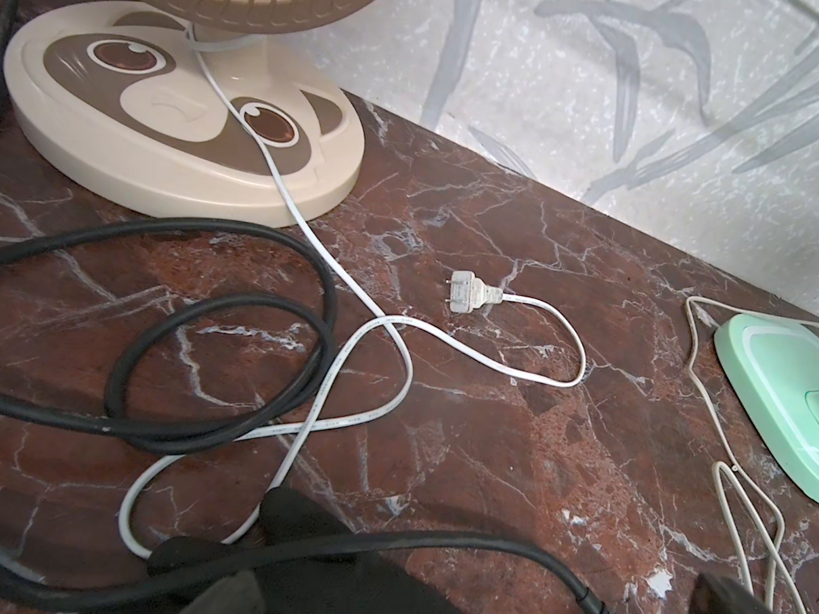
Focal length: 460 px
Putting the white plug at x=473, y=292 and the tan fan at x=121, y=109 in a lunchbox without changing their sideways order in the image, on which side does the tan fan end up: left or right?
1. right 2. left
2
If the picture loses rows of pixels from its bottom, does the tan fan outlast the white plug?
1. no 2. yes
2
If the tan fan is pushed straight away from the white plug, which way does the tan fan slide in the image, left or right?
1. left 2. right
1
If the image were displayed upside down on a monitor, which of the white plug or the tan fan would a viewer see further down the screen?
1. the tan fan 2. the white plug
1
